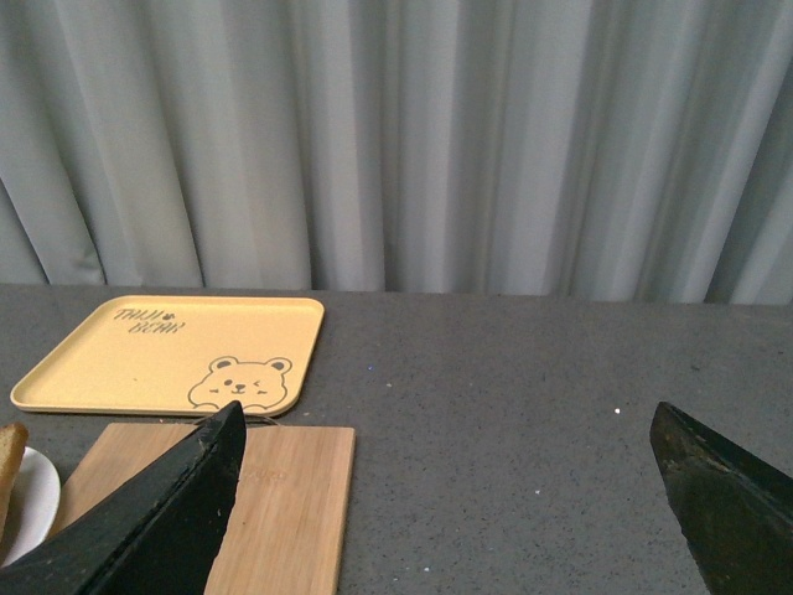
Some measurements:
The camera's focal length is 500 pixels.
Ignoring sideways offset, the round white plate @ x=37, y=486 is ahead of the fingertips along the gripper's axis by 19.3 centimeters.
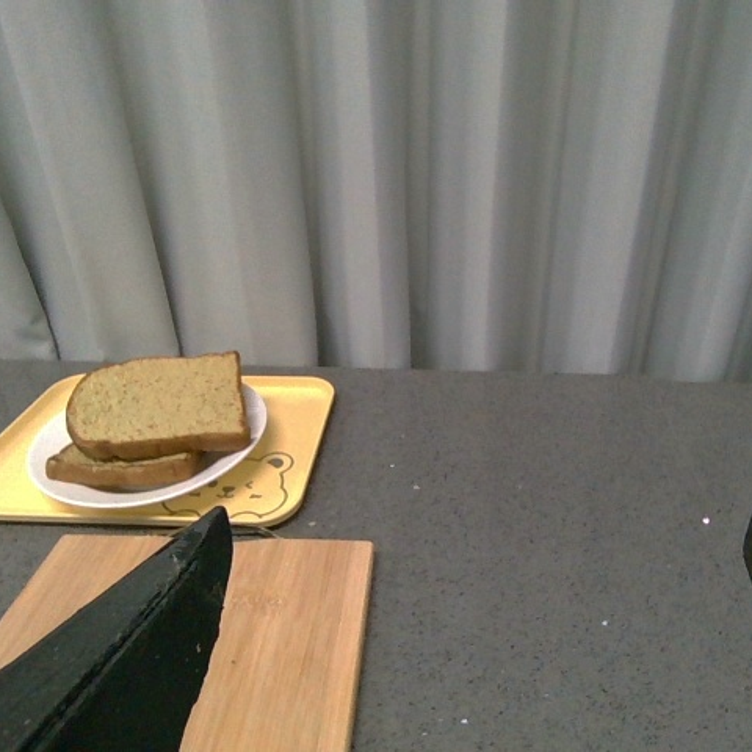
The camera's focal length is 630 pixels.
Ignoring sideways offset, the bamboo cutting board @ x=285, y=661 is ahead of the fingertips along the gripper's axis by 16.2 centimeters.
